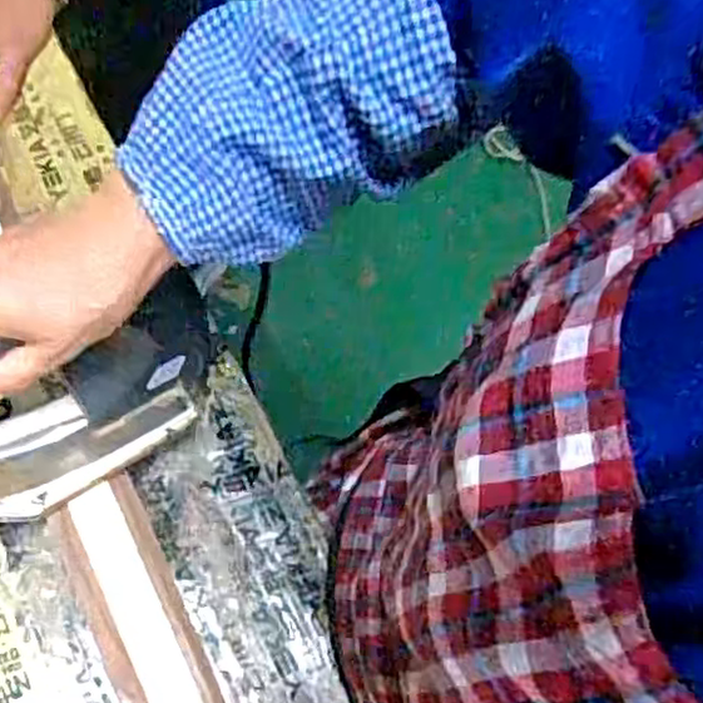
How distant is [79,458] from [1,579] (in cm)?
9.3

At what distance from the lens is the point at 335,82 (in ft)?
1.223

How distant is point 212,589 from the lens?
0.491 meters

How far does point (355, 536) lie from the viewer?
473 millimetres

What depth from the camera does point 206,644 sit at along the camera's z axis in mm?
471

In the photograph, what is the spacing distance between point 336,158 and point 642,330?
0.597 ft

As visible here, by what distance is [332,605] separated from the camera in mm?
479

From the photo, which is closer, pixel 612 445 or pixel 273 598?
pixel 612 445

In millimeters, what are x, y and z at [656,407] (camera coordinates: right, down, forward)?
(77, 18, 236)

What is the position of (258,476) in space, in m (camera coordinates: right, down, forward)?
(-0.062, 0.084, 0.533)

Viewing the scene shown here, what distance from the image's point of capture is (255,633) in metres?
0.482

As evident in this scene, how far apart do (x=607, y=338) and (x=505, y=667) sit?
95mm

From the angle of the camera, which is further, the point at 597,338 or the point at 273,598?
the point at 273,598

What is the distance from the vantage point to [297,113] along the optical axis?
378 millimetres

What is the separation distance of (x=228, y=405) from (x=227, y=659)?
172 mm

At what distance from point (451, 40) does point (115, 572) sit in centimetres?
33.3

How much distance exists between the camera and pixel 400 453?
0.478 m

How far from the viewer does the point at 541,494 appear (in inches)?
9.82

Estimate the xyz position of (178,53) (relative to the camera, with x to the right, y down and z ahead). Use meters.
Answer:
(-0.078, -0.124, 0.377)
